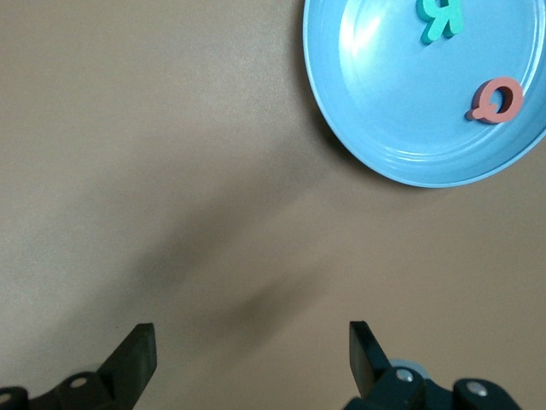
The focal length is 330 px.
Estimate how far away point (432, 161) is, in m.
0.241
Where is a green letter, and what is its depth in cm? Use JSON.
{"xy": [444, 17], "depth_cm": 21.7}
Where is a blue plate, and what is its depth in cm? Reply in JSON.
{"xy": [393, 94], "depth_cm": 23.1}
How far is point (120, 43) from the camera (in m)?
0.209
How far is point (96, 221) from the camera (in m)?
0.232
